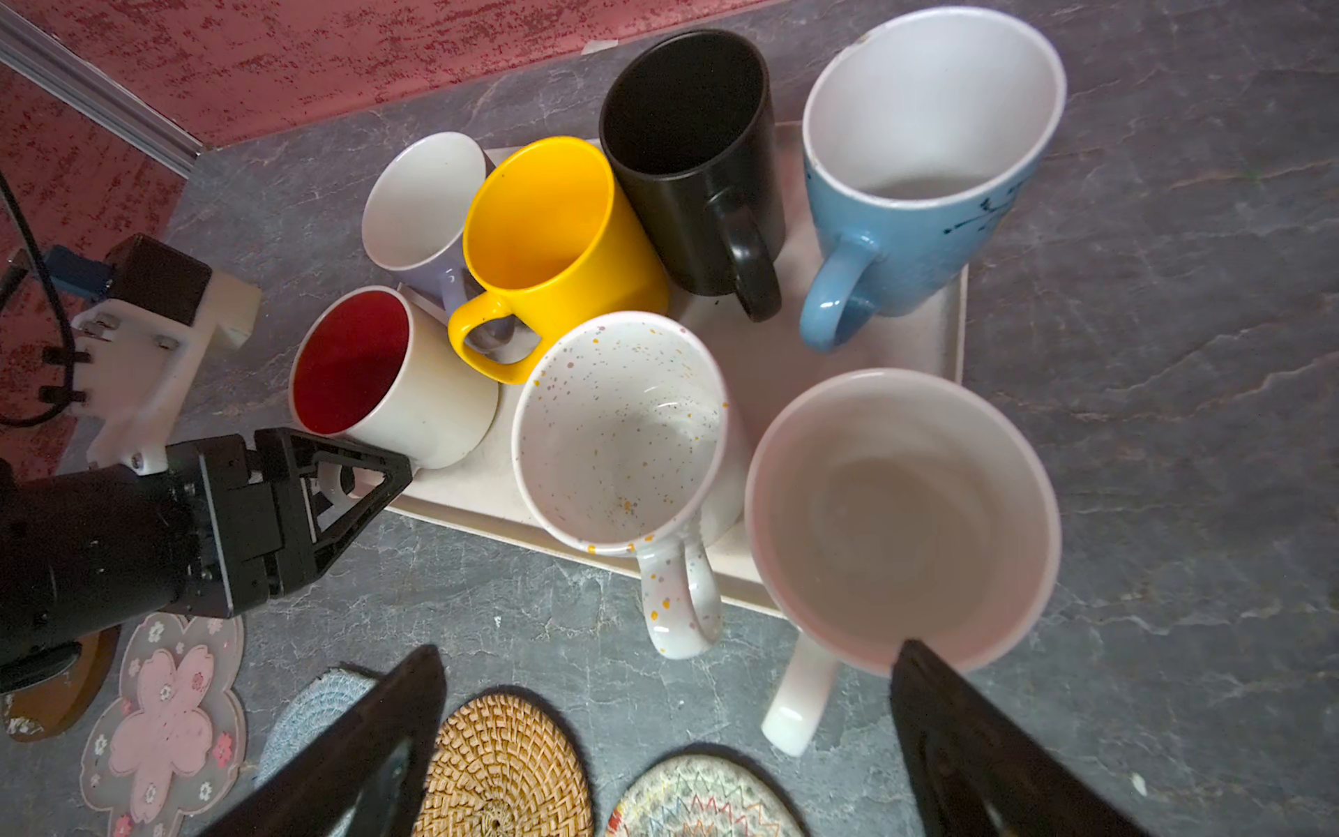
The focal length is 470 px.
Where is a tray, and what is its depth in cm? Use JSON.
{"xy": [467, 495], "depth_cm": 30.4}
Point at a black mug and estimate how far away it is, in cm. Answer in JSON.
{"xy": [685, 114], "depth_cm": 24.8}
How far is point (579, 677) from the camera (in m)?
0.252
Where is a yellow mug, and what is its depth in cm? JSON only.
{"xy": [546, 231], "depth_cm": 26.6}
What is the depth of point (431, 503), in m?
0.310
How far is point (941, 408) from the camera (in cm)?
14.7
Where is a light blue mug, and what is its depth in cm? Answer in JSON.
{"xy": [936, 102], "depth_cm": 19.5}
